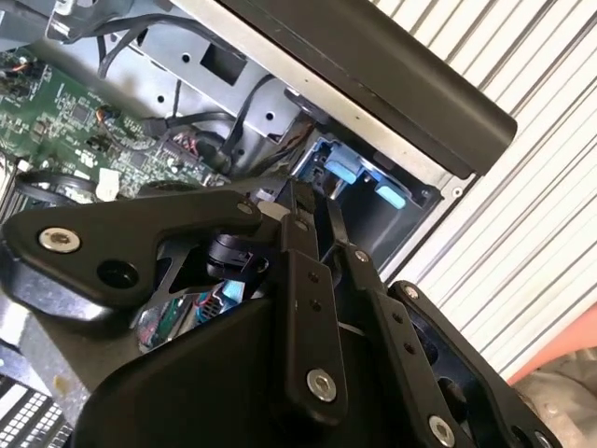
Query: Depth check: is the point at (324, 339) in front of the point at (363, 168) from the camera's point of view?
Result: yes
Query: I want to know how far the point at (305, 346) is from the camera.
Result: 70 millimetres
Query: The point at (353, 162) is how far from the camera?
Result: 180 millimetres
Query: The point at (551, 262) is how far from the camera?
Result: 379 millimetres
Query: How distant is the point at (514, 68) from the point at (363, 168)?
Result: 215 millimetres
